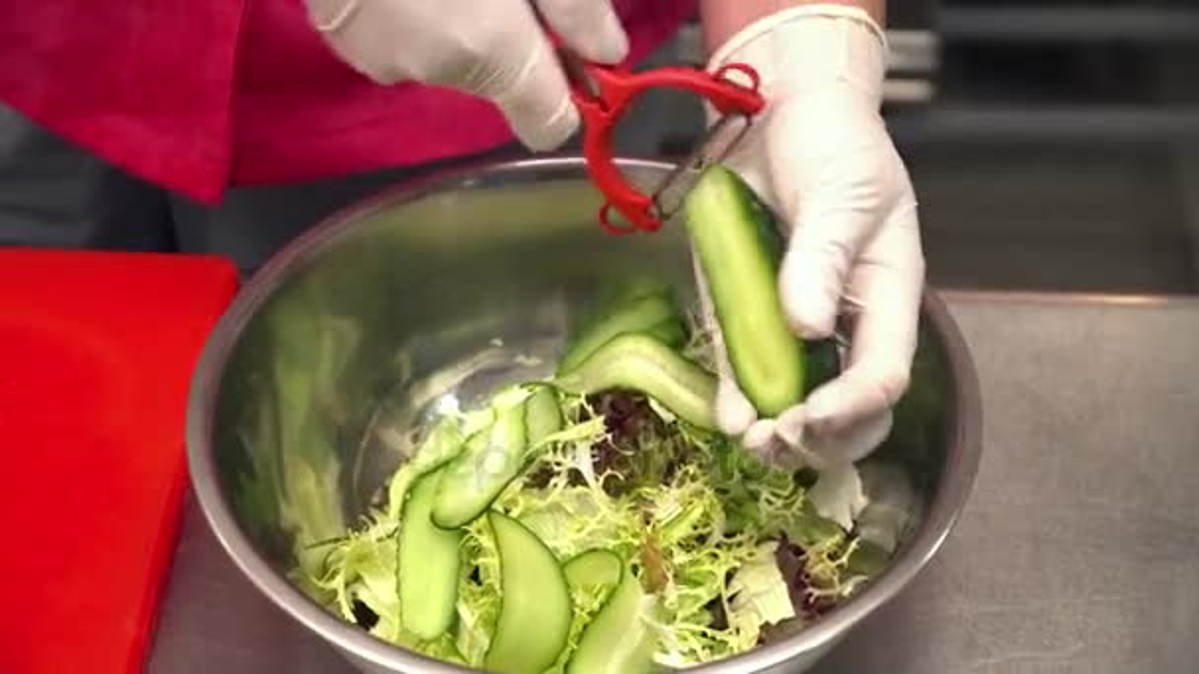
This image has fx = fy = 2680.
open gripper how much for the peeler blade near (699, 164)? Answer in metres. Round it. roughly 0.01 metres
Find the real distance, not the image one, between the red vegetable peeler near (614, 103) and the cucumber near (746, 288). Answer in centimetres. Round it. roughly 9 centimetres
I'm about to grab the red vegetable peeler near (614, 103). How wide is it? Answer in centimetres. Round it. roughly 8 centimetres
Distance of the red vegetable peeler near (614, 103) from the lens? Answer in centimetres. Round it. roughly 108 centimetres
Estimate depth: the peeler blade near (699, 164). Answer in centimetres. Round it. roughly 112 centimetres
